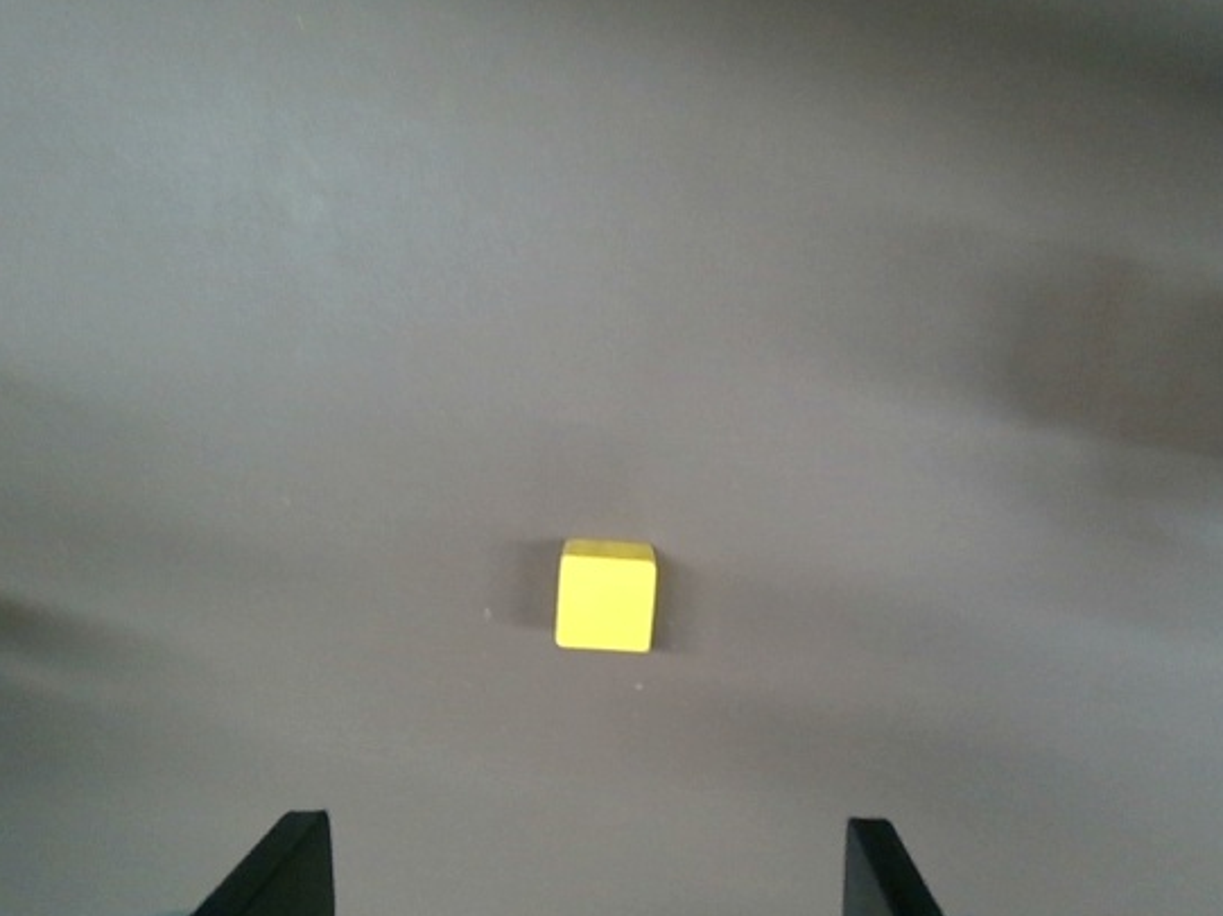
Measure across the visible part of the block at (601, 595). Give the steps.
True size ≈ 5.2 cm
Edges: (557, 593), (656, 598)
Size in pixels = √((656 - 557)² + (598 - 593)²) = 99 px
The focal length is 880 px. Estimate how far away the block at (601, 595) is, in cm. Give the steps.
Depth = focal length × true size / size in pixels = 880 × 5.2 / 99 = 46.2 cm
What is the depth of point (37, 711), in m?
0.52
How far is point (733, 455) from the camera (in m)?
0.50
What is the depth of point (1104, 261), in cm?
48.1
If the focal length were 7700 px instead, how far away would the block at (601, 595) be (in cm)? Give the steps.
Depth = focal length × true size / size in pixels = 7700 × 5.2 / 99 = 404.4 cm
